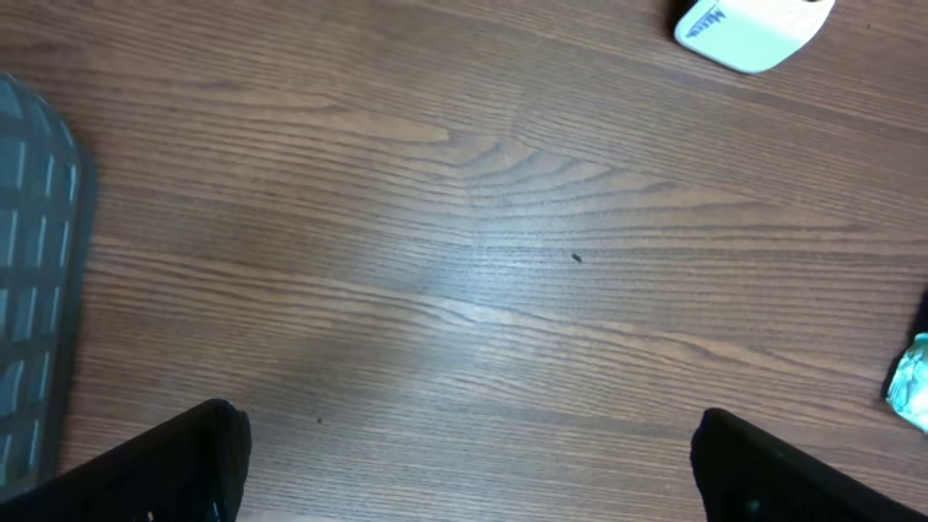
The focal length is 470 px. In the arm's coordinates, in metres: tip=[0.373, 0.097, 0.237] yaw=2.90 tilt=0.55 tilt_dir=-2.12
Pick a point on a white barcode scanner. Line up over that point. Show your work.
White barcode scanner: at (746, 34)
Where the gripper would land: (402, 330)
Gap right in the image: about 0.247 m
Gap up in the image: about 0.221 m
Image right, in the arm's axes = (cos(yaw), sin(yaw)) = (cos(2.90), sin(2.90)) = (-0.971, 0.239)
Image up, in the arm's axes = (-sin(yaw), cos(yaw)) = (-0.239, -0.971)
Move = gap right * image right + gap up * image up = 0.247 * (-0.971, 0.239) + 0.221 * (-0.239, -0.971) = (-0.293, -0.156) m
New position = tip + move = (0.373, 0.097) + (-0.293, -0.156) = (0.080, -0.059) m
Distance to move = sqrt((-0.293)^2 + (-0.156)^2) = 0.332 m
Lined up to begin with (within 0.02 m)? 0.332 >= 0.02, so no
